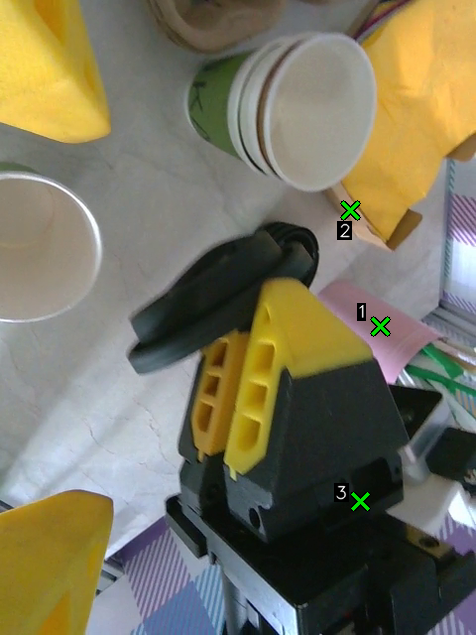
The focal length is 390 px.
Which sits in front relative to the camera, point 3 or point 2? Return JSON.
{"result": "point 3"}
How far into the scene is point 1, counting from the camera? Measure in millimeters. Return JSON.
{"result_mm": 462}
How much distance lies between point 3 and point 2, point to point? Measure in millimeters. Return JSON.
{"result_mm": 367}
